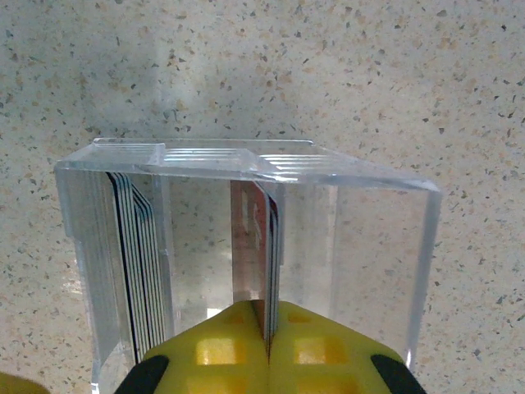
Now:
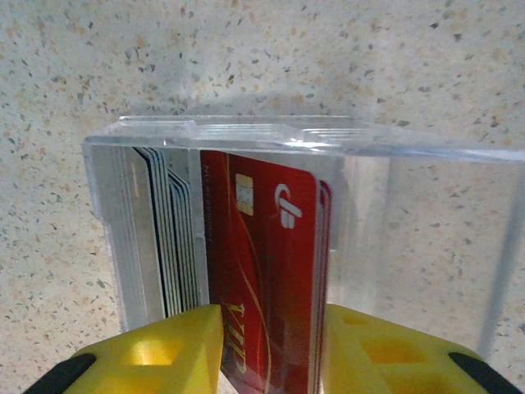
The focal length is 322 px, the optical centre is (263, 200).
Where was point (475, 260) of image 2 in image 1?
[444, 300]
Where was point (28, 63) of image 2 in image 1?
[63, 112]
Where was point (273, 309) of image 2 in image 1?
moved
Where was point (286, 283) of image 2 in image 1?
moved
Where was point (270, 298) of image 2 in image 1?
moved
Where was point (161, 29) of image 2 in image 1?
[200, 96]
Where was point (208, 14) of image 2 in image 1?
[245, 89]
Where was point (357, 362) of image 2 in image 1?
on the gripper
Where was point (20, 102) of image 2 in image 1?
[49, 146]
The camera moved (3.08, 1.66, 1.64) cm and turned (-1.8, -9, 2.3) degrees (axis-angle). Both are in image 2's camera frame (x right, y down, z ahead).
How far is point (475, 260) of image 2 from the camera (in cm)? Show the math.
Match in image 1: (444, 300)
Lens distortion: small
Without the rotation = (444, 300) rotated by (1.8, 9, -2.3) degrees = (520, 290)
Parallax in x = 520 − 475 = 45 px
Pixels from centre = 520 − 263 = 257 px
Depth = (focal length × move right − pixels from centre × move ahead) / parallax = (322 × 3.08 − 257 × 1.64) / 45 = (991.76 − 421.48) / 45 = 570.28 / 45 = 12.7 cm
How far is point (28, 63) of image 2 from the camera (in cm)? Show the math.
Match in image 1: (63, 112)
Lens distortion: small
Without the rotation = (63, 112) rotated by (1.8, 9, -2.3) degrees = (123, 115)
Parallax in x = 123 − 28 = 95 px
Pixels from centre = 123 − 263 = -140 px
Depth = (focal length × move right − pixels from centre × move ahead) / parallax = (322 × 3.08 − (-140) × 1.64) / 95 = (991.76 − (-229.6)) / 95 = 1221.36 / 95 = 12.9 cm
